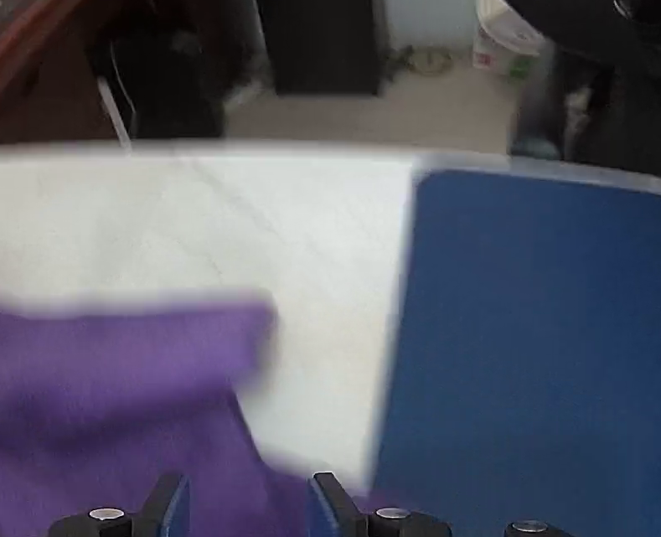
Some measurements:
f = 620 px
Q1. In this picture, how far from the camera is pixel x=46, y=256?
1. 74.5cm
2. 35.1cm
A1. 2

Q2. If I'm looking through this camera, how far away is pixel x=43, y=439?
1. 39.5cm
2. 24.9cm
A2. 2

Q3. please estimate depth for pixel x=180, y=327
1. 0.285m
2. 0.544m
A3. 1

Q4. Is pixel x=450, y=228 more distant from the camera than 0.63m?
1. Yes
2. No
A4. 2

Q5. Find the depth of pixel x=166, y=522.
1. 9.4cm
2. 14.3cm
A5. 1

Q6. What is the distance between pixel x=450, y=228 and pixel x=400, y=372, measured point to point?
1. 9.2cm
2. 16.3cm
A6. 1

